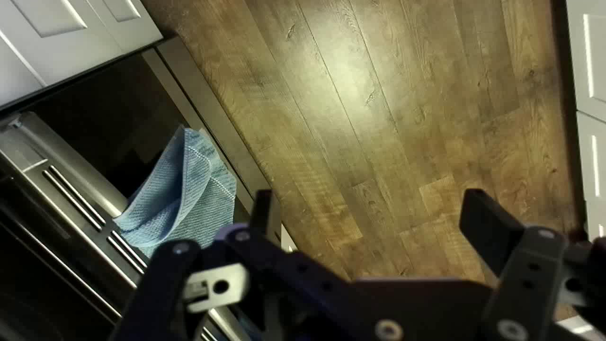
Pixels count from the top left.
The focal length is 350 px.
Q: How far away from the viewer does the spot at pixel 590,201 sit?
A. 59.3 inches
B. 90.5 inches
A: A
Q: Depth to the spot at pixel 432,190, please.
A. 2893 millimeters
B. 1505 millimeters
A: B
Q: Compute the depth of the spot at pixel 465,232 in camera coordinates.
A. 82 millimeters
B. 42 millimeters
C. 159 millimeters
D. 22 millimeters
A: C
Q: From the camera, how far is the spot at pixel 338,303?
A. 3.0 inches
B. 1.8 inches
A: A
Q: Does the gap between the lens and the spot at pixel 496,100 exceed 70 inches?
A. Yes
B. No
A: B
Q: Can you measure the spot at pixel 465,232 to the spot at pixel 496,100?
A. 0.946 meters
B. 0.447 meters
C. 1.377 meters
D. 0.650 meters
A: C
